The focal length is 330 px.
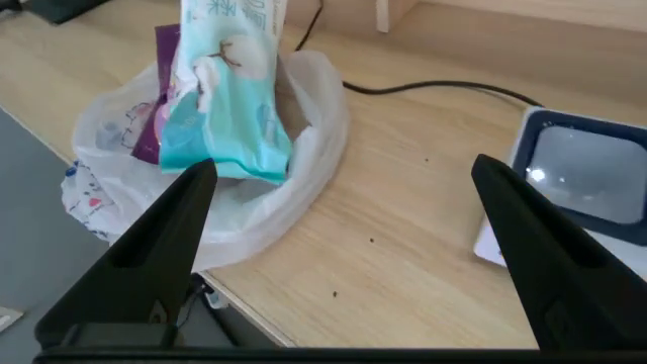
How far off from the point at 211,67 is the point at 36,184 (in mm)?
1966

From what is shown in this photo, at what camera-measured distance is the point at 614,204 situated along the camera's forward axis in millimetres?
238

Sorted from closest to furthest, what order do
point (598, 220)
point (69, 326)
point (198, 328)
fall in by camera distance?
point (69, 326) → point (598, 220) → point (198, 328)

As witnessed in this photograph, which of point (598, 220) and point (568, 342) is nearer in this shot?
point (568, 342)

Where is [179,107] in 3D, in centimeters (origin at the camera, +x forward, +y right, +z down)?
(26.2, -11.5, -6.0)

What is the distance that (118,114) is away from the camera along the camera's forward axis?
384 mm

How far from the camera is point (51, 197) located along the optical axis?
1.59 m

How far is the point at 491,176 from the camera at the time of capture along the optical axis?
108 mm

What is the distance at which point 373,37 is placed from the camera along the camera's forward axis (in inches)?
21.15

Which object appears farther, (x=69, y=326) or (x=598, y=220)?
(x=598, y=220)

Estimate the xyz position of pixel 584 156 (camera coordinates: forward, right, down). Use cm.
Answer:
(25.8, 20.6, -2.1)

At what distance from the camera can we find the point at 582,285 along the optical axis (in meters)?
0.07

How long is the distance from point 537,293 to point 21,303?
1755mm

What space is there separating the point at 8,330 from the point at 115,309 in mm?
1679

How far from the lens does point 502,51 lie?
0.49 meters

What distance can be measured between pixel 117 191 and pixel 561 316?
0.996ft

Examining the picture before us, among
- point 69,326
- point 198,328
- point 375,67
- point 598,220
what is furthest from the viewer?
point 198,328

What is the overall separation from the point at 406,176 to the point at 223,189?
0.611 ft

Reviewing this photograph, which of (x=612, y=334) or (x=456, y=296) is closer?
(x=612, y=334)

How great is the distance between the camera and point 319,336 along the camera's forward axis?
25.8cm

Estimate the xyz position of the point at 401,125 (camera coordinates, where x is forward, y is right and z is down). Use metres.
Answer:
(0.399, 0.095, -0.069)

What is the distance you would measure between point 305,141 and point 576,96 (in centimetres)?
37.2

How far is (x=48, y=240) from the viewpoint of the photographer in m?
1.43
